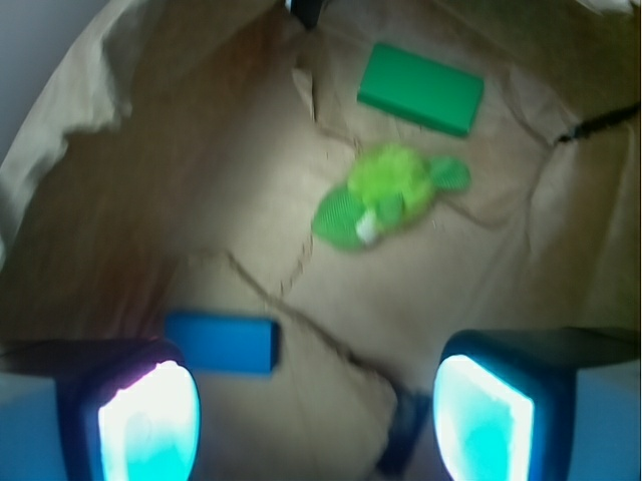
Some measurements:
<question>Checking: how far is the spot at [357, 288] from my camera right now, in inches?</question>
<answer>Estimated at 7.9 inches.</answer>
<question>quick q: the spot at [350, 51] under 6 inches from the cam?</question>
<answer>No.</answer>
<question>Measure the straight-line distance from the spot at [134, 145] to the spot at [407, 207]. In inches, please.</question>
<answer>It comes to 5.4 inches.</answer>
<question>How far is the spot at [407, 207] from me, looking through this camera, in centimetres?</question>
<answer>About 16.1 centimetres.</answer>
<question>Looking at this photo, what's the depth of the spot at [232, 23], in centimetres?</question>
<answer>It's 14.3 centimetres away.</answer>
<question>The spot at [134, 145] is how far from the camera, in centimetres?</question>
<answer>The camera is 16.1 centimetres from the spot at [134, 145].</answer>
